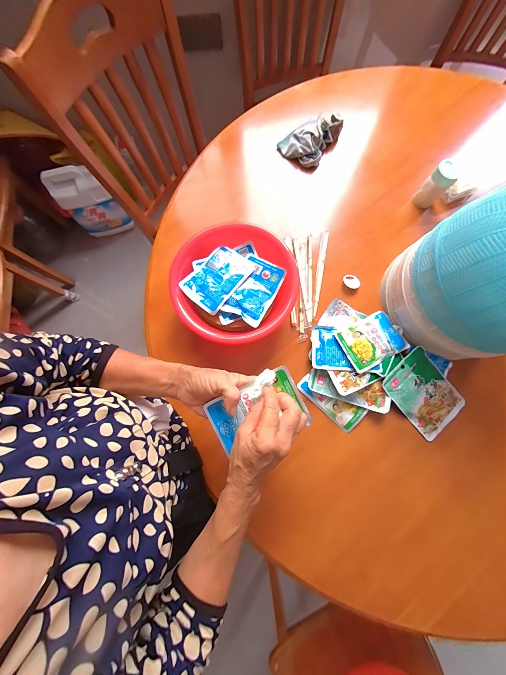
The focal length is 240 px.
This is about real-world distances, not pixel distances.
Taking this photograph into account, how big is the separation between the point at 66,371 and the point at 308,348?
390 mm

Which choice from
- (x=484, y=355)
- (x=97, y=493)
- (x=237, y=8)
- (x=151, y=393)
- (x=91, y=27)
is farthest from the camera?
(x=237, y=8)

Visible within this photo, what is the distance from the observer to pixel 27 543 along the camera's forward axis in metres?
0.158

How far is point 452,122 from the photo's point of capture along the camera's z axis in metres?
0.616

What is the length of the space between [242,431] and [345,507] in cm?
29.1

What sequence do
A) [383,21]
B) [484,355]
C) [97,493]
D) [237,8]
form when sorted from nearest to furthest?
[97,493] → [484,355] → [237,8] → [383,21]

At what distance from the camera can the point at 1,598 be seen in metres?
0.135

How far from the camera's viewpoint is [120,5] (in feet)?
1.684

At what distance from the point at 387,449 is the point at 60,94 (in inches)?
41.29

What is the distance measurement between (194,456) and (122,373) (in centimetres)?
17.8

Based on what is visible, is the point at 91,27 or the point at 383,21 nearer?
the point at 91,27

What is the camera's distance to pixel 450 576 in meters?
0.400

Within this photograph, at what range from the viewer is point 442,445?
0.445 meters

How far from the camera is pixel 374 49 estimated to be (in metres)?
1.368

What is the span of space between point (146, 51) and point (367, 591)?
4.077 ft

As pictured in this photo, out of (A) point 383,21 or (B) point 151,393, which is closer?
(B) point 151,393

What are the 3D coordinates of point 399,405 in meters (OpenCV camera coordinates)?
(0.270, 0.126, 0.442)

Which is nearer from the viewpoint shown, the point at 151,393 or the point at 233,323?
the point at 151,393

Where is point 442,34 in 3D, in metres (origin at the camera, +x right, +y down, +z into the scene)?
(0.819, -1.308, 1.032)

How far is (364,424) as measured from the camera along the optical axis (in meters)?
0.451

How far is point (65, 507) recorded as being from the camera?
18.3 cm

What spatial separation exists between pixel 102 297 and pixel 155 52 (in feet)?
3.614

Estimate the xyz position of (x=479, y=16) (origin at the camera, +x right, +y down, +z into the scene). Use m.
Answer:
(0.842, -1.195, 0.889)
